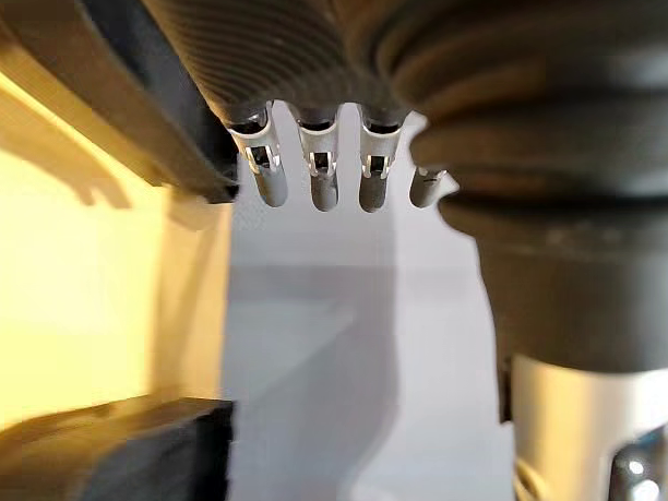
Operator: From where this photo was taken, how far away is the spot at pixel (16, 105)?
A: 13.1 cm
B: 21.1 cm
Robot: A
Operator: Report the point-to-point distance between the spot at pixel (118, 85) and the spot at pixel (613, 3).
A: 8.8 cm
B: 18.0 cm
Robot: B
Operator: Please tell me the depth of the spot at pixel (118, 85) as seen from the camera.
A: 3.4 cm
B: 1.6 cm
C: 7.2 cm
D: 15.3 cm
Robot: D
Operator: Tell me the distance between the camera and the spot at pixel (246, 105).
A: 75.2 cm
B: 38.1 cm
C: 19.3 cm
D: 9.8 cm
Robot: D
